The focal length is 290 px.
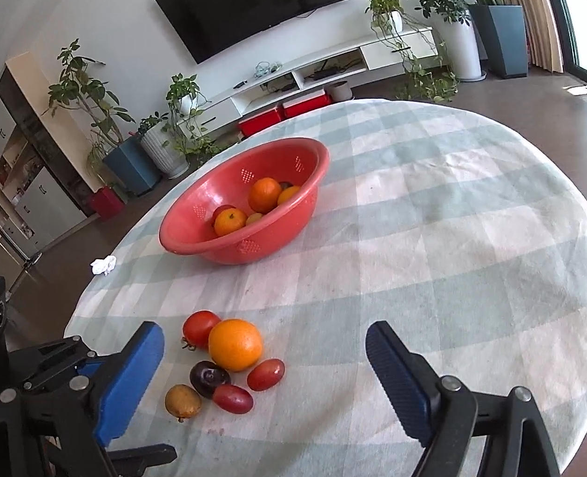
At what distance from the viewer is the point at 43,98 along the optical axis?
1897mm

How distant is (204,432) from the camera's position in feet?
0.532

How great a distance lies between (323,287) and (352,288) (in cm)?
2.4

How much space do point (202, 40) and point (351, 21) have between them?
1171 millimetres

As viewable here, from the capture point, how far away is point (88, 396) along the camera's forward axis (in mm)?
56

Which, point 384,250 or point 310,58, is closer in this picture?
point 384,250

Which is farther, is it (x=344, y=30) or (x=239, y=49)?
(x=239, y=49)

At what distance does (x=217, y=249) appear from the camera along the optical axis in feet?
0.719

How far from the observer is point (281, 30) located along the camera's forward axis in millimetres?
1782

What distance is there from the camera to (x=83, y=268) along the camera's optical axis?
6.574ft

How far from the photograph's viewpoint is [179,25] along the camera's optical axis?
1687 mm

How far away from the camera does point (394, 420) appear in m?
0.128

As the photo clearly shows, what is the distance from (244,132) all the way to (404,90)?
1.299 meters

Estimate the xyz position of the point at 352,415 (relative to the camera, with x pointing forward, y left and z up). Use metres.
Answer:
(0.140, -0.037, -0.101)

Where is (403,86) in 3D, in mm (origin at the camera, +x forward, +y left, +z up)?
(1761, -828, 1097)

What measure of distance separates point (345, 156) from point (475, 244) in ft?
0.727

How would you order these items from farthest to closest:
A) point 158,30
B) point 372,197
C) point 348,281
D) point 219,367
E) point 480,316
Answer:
point 158,30, point 372,197, point 348,281, point 219,367, point 480,316

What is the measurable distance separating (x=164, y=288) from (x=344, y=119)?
0.393 metres

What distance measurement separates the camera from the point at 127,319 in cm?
29.3

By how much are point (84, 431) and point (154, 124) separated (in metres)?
2.526

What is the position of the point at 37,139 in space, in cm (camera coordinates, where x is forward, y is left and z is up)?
(218.7, 295.0, 121.6)

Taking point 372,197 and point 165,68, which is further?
point 165,68

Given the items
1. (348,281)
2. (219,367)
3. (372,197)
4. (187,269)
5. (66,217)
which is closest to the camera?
(219,367)
